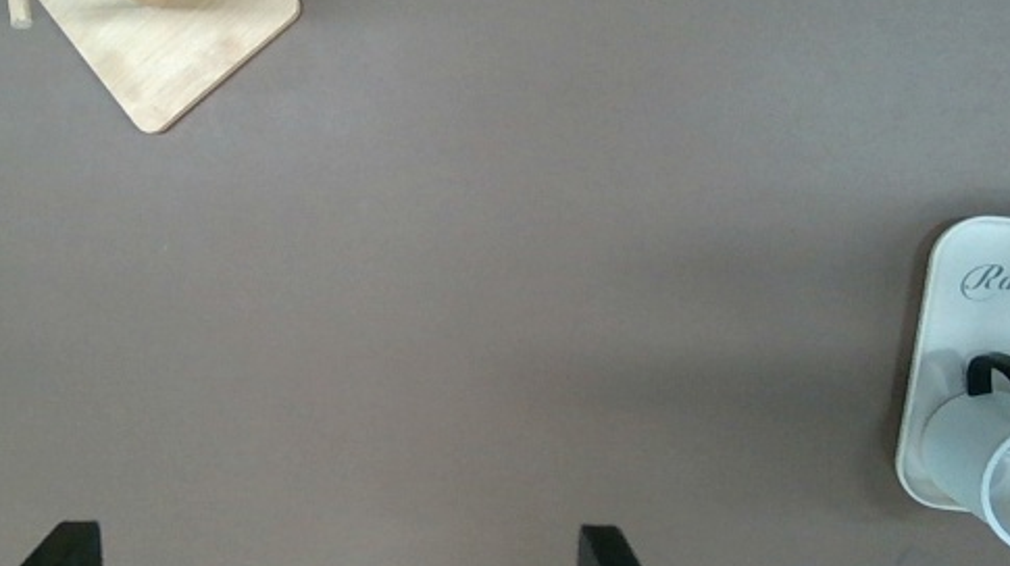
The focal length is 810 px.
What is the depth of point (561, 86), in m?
0.60
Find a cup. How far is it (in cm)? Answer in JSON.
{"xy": [988, 438], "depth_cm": 52.9}
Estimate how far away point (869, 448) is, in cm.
61.1
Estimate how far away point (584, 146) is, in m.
0.61
